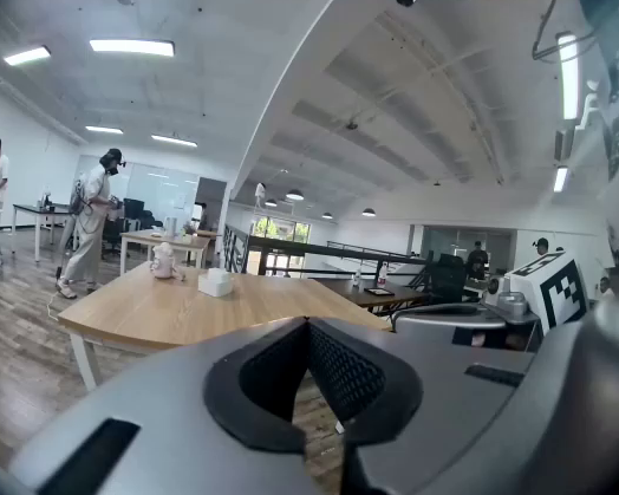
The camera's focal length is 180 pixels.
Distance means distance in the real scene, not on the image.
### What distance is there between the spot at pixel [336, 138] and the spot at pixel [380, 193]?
3.14 metres

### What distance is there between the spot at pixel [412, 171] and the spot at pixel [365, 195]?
2.12 metres

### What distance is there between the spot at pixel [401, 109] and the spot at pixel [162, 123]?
6.06 metres

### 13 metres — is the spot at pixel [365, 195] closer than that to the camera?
Yes

